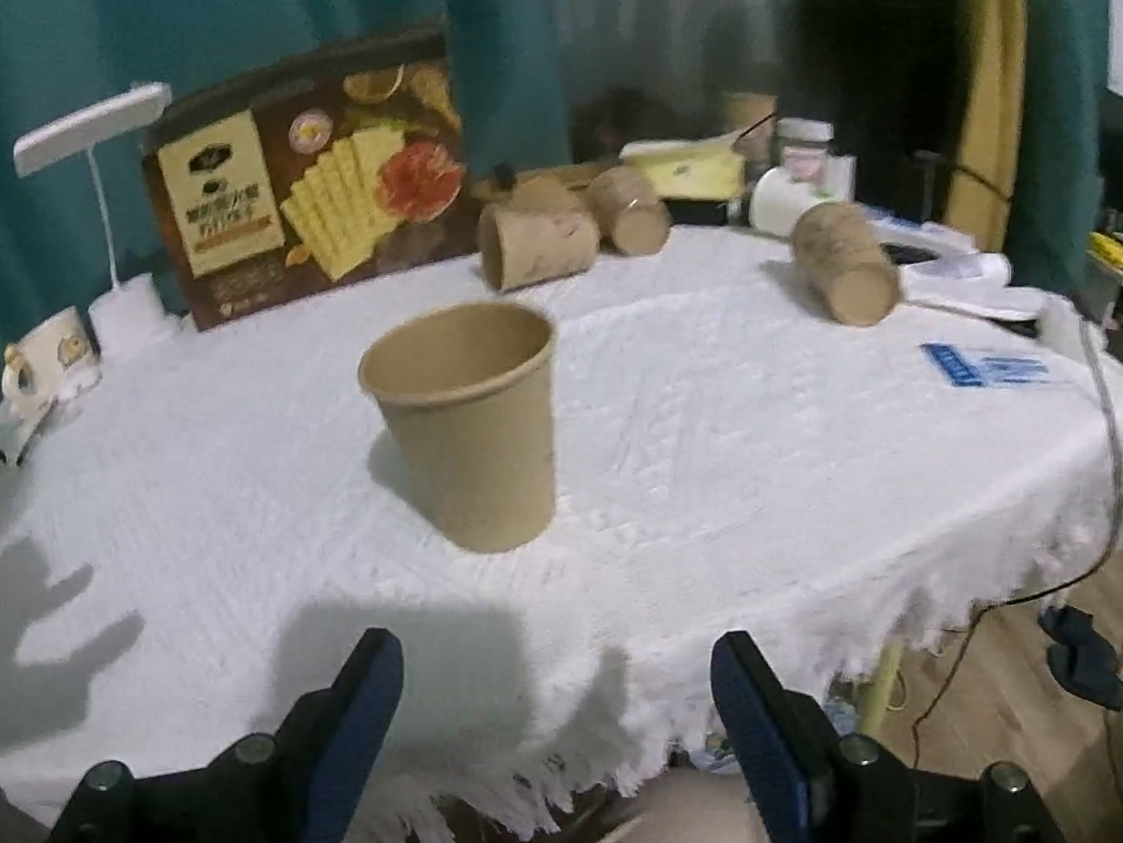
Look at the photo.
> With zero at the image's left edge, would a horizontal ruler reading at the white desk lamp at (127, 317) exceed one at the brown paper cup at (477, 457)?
no
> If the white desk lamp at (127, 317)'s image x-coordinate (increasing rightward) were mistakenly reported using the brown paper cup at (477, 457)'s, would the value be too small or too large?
too large
